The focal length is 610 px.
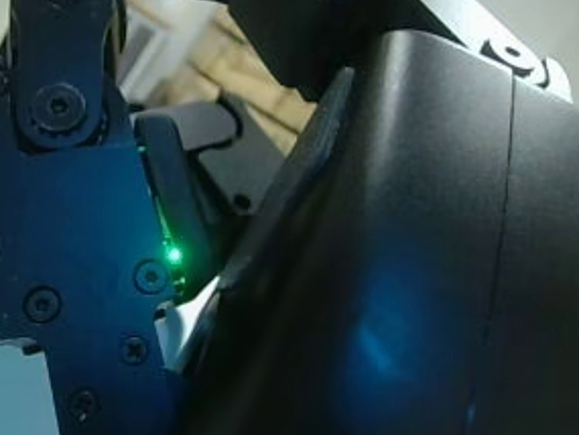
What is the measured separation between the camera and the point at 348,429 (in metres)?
0.059

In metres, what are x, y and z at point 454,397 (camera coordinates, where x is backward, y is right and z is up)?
(-0.062, 0.015, -0.017)

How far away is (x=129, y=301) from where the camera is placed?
0.073m

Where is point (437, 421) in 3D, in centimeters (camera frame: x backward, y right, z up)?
(-6.1, 1.3, -1.9)

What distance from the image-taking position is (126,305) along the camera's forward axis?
7.3 cm

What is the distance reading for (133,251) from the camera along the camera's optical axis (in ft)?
0.241

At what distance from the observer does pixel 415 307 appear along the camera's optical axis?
0.207 feet

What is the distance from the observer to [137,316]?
0.073 meters

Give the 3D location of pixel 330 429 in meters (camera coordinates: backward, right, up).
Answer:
(-0.059, 0.004, -0.020)

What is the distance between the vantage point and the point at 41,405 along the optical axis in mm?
248

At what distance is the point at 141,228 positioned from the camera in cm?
7.4

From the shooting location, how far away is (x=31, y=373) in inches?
10.21
